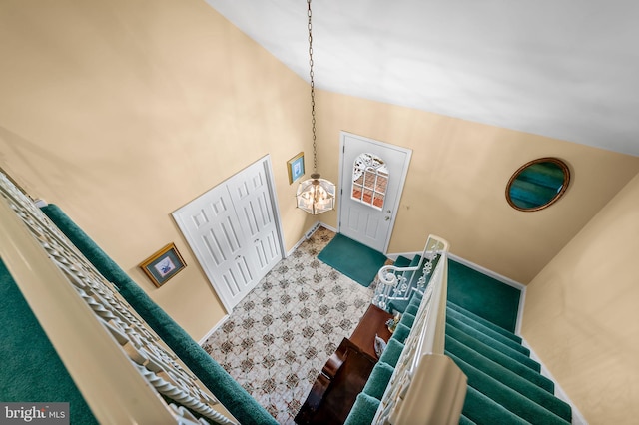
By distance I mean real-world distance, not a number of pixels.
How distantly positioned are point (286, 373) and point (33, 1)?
12.2 feet

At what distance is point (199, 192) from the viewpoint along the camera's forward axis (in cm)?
260

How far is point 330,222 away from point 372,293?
157 centimetres

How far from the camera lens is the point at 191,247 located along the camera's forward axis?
2693 millimetres

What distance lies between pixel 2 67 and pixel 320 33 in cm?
195

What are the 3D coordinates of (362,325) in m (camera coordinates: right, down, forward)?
(0.51, 1.33, 2.98)

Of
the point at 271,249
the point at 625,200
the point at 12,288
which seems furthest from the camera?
the point at 271,249

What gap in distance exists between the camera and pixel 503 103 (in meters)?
2.07

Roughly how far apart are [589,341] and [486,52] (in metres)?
2.13

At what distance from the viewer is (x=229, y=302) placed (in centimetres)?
350

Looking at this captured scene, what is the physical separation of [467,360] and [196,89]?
3.08 meters

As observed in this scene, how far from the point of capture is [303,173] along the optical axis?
4.03 m

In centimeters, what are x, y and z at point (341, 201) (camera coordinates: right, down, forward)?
(39, -20, 439)

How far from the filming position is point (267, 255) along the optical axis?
13.1 ft

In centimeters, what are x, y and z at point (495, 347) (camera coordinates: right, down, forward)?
(161, 124, 232)

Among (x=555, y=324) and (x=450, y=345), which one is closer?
(x=450, y=345)

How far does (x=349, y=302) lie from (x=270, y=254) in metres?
1.44

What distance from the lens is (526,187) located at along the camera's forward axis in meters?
2.66

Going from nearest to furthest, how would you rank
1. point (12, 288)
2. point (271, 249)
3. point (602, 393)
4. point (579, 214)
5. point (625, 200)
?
point (12, 288) → point (602, 393) → point (625, 200) → point (579, 214) → point (271, 249)

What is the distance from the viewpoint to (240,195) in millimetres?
3094

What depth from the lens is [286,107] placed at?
3188 millimetres

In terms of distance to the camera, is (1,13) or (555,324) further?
(555,324)

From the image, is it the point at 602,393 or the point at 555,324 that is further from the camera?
the point at 555,324
